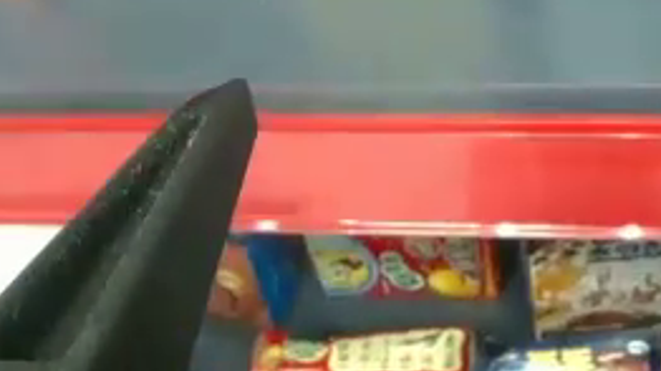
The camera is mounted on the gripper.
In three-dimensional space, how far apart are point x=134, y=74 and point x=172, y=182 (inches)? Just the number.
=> 7.7
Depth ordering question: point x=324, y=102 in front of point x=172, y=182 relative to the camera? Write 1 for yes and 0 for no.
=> 0
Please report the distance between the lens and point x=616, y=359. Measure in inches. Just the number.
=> 17.3
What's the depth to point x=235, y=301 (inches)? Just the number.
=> 25.4
